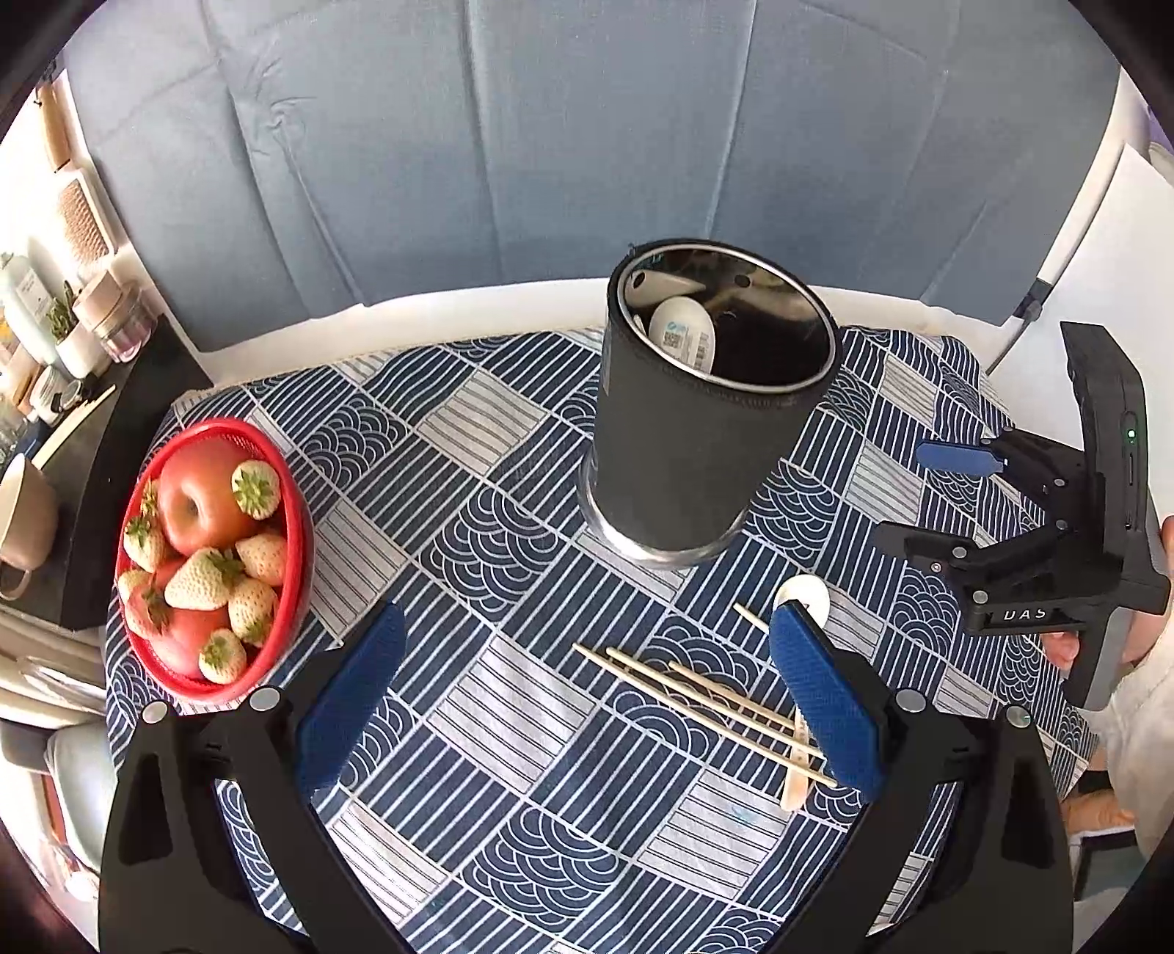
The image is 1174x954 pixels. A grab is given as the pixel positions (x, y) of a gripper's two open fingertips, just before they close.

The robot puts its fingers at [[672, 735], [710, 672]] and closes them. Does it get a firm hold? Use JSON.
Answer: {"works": true}

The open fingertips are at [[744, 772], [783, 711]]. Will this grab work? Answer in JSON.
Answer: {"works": false, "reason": "off_balance"}

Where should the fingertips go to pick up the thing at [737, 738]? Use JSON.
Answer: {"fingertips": [[670, 729], [701, 673]]}

